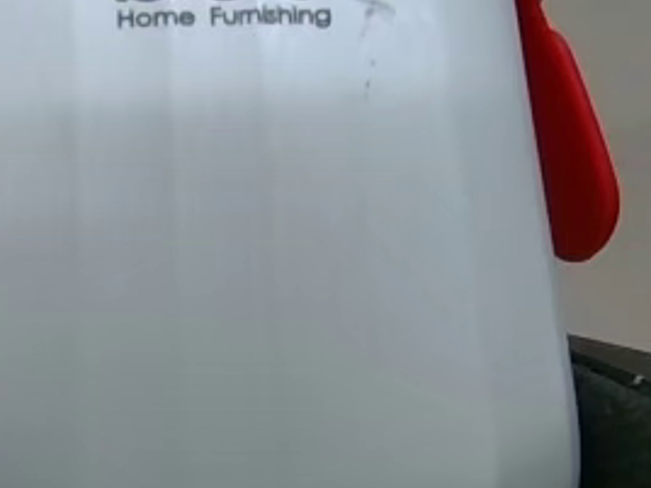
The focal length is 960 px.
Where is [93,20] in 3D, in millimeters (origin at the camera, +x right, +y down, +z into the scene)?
(-21, -20, 83)

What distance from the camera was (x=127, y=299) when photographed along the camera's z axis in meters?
0.07

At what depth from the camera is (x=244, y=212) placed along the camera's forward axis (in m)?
0.08

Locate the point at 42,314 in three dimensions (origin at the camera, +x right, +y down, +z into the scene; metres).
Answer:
(-0.023, 0.006, 0.074)

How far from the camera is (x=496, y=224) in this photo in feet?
0.28

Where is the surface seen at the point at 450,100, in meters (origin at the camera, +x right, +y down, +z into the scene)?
(0.011, -0.012, 0.087)

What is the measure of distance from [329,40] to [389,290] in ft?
0.08

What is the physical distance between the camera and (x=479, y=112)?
8.8cm

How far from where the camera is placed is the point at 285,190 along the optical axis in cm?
8.0

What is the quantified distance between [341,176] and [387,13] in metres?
0.02

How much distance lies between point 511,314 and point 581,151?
0.03 meters

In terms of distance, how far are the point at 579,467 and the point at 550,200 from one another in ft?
0.10

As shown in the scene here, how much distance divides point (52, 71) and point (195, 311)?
0.082 ft

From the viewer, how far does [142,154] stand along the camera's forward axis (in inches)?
3.14

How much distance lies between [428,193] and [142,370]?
0.03 metres

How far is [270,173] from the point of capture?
8.1 centimetres

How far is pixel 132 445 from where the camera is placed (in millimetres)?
71

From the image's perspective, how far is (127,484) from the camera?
0.07 metres
